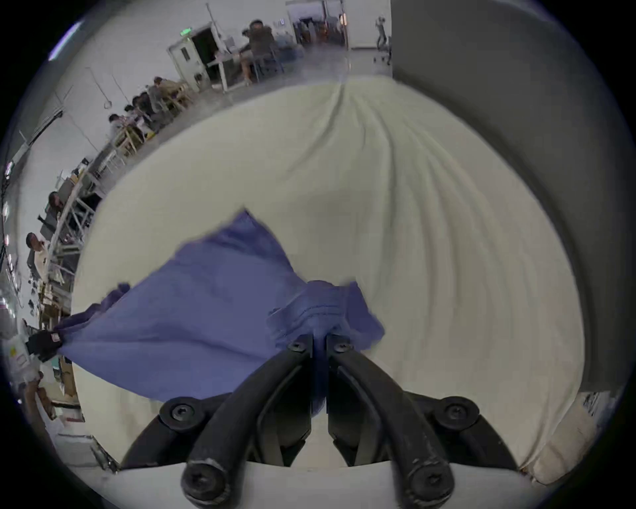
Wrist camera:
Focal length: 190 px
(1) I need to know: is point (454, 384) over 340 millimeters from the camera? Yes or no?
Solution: no
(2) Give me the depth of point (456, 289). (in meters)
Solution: 0.212 meters
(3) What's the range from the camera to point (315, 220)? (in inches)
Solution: 11.4 inches
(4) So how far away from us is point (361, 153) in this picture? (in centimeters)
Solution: 34.2 centimeters
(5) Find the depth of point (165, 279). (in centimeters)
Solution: 26.3 centimeters
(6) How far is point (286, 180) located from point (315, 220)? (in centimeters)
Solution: 11.5 centimeters
